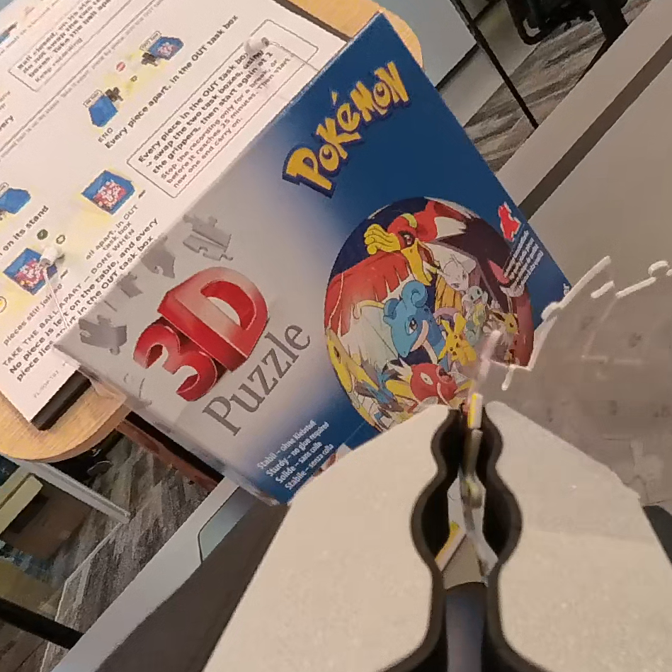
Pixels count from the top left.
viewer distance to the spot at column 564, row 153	59.7 cm.
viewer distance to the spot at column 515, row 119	386.9 cm.
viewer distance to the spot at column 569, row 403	17.0 cm.
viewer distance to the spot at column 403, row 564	7.8 cm.
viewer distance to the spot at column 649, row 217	37.3 cm.
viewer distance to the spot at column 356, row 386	26.3 cm.
